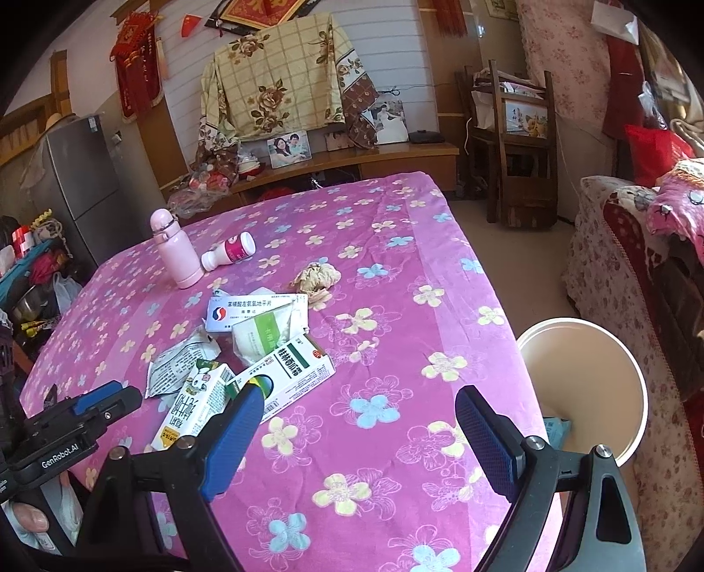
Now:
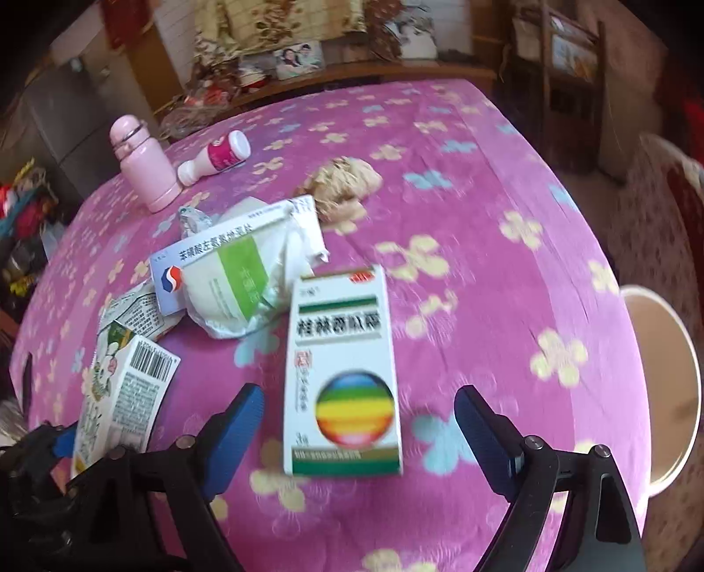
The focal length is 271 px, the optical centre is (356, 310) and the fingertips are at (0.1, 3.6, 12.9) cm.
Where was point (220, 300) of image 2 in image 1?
[253, 344]
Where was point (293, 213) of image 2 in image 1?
[295, 301]
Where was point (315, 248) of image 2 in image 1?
[305, 322]
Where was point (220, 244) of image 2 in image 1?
[254, 314]
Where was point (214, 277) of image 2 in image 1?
[251, 331]
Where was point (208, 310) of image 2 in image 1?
[246, 349]
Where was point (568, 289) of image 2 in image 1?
[456, 327]
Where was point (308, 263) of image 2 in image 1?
[302, 329]
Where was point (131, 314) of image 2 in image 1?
[181, 356]
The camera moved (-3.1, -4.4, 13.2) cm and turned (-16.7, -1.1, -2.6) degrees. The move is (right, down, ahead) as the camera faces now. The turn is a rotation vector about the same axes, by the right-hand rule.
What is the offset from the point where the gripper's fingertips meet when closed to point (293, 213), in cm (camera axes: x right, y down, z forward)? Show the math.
Same point in image 1: (295, 301)
Lens distortion: small
With the camera's turn undone = (295, 301) rotated by (16.7, 1.1, 2.6) degrees = (300, 216)
Shift in x = 300 - 293 = 7 px, too small to triangulate
Depth by eye ≈ 16.2 cm
Right of the camera ≈ -4.0 cm
Down from the camera ≈ -6.2 cm
Offset = (right, down, depth) - fingertips = (-4.0, -6.2, 16.2) - (0.1, 3.6, 12.9) = (-4.1, -9.8, 3.3) cm
Between the fingers? no
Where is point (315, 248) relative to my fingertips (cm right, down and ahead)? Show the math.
Same point in image 1: (305, 322)
Lens distortion: too large to triangulate
Depth by eye ≈ 16.9 cm
Right of the camera = (x - centre x) · depth / focal length = (315 - 356) · 16.9 / 271 = -2.6 cm
Down from the camera = (y - centre y) · depth / focal length = (248 - 310) · 16.9 / 271 = -3.9 cm
Offset = (right, down, depth) - fingertips = (-2.6, -3.9, 16.9) - (0.1, 3.6, 12.9) = (-2.7, -7.5, 4.0) cm
Between the fingers? no
